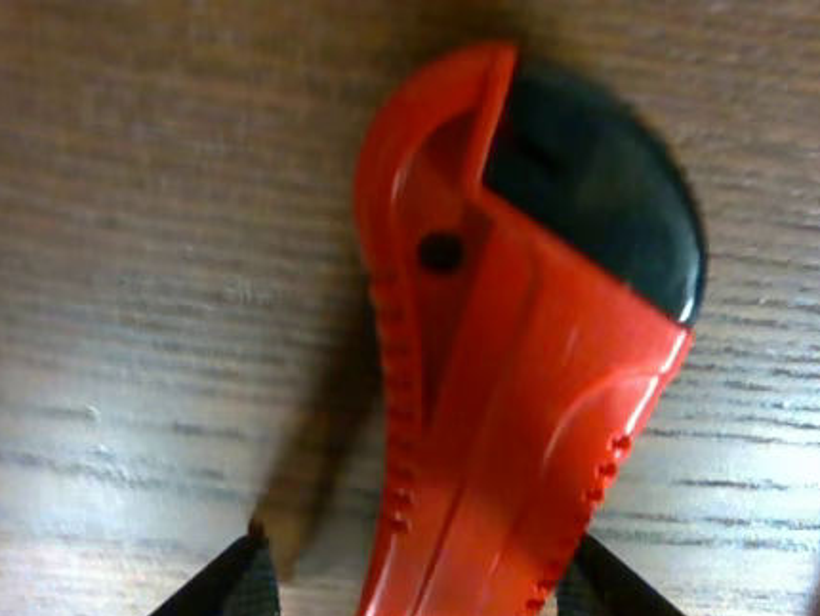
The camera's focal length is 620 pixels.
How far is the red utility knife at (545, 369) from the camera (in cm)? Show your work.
Real span ≈ 3.2 cm
Endpoints: (381, 363), (674, 375)
Span in the image = √((674 - 381)² + (375 - 363)²) = 293 px
Distance = focal length · real span / span in the image = 620 · 3.2 / 293 = 6.8 cm
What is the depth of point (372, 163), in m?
0.063
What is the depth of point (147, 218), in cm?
7.4
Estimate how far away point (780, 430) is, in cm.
8.5
